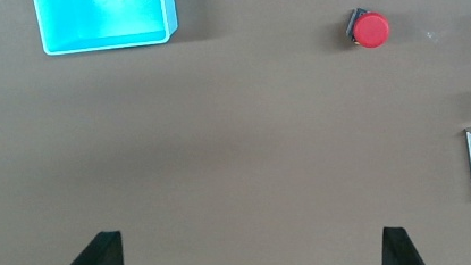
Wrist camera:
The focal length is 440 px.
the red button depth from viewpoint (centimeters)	48.0
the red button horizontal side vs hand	right
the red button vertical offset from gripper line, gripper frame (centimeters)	8.0 up
